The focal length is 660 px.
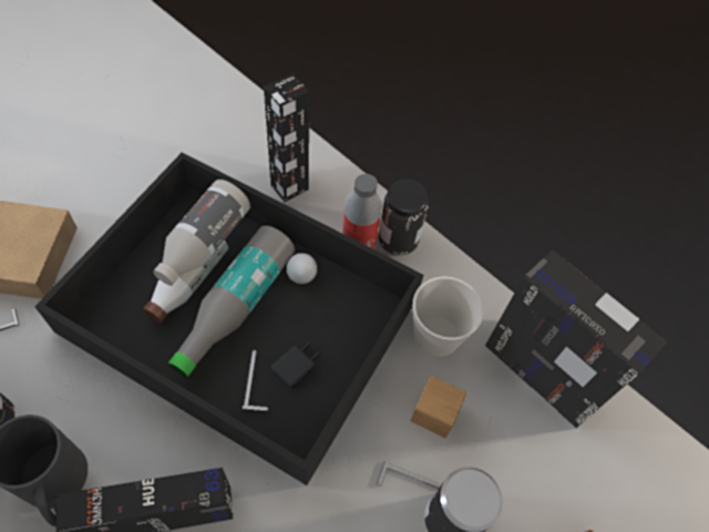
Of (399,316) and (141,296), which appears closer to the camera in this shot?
(399,316)

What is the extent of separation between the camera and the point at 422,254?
99.3cm

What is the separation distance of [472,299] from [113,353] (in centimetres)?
45.8

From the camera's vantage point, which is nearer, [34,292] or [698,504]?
[698,504]

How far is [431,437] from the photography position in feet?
2.787

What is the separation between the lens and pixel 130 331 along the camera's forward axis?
2.937 feet

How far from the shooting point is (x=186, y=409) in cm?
82.8

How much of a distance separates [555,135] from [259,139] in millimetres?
1545

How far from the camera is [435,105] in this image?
2.380 metres

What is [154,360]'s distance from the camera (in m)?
0.876

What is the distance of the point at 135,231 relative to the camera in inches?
37.05

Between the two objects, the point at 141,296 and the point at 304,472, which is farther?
the point at 141,296

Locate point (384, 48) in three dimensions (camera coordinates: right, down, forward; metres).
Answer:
(0.116, -0.831, 2.520)

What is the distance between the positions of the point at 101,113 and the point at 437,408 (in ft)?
2.401

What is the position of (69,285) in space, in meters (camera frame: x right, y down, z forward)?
(-0.371, 0.025, 0.858)

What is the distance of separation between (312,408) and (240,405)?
0.305 feet

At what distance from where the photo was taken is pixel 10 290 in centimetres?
90.5
